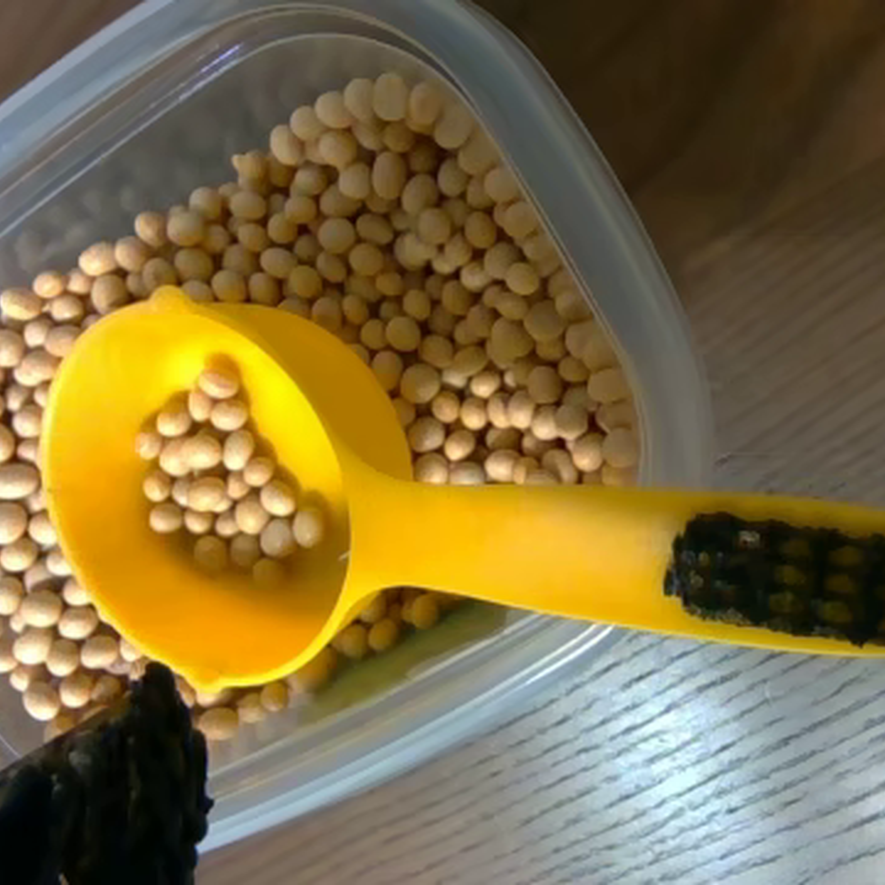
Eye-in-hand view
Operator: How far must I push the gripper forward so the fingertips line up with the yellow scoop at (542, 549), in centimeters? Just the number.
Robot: 2.9
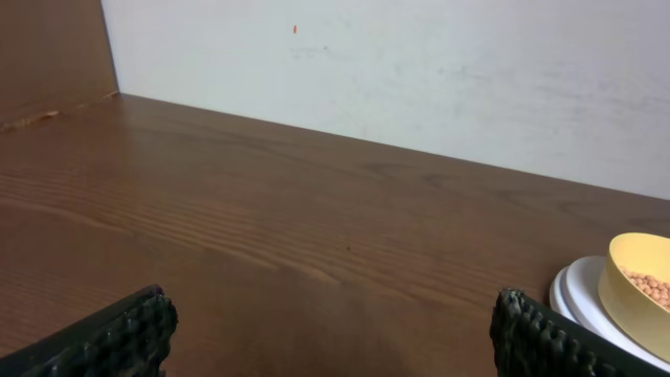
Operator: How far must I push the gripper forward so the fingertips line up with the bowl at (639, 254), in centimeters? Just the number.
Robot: 17.9
